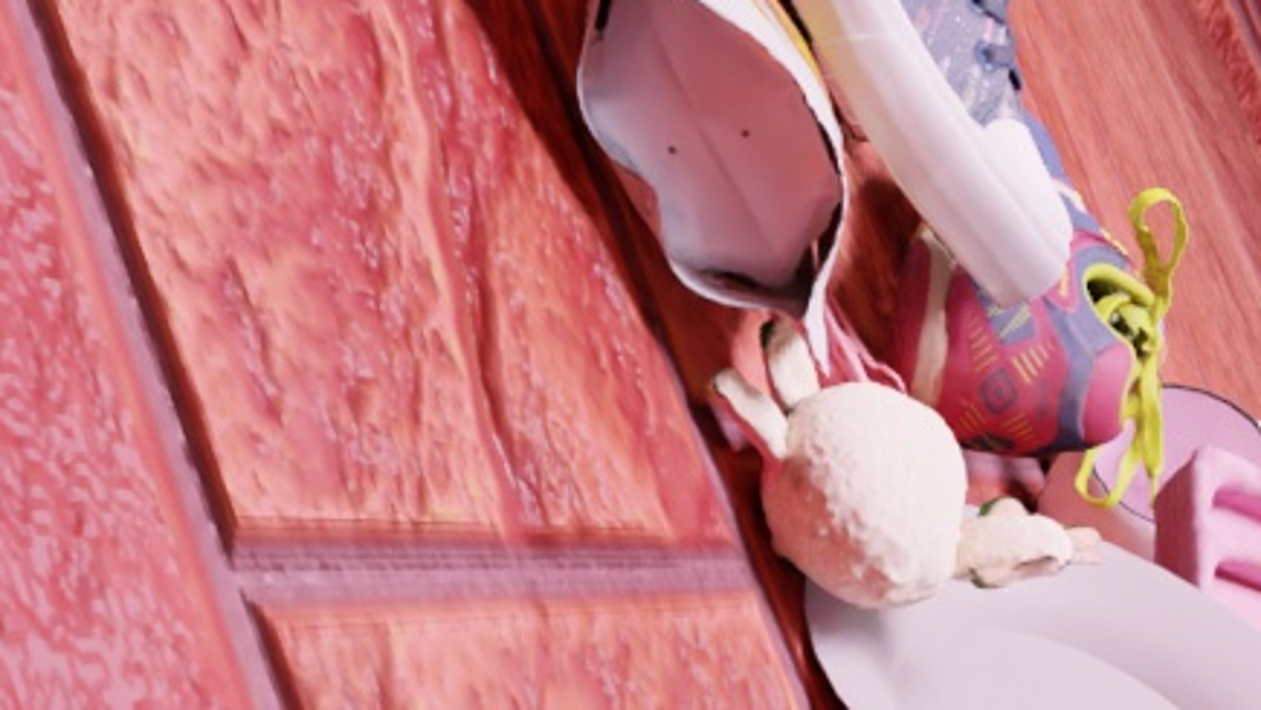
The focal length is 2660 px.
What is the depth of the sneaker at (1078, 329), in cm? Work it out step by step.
Edge pixels: (1030, 116), (1030, 469)
Real span parallel to the image plane ≈ 12.2 cm
Apparent span = 469 - 116 = 353 px
Distance from the camera = focal length × real span / apparent span = 2660 × 12.2 / 353 = 91.9 cm
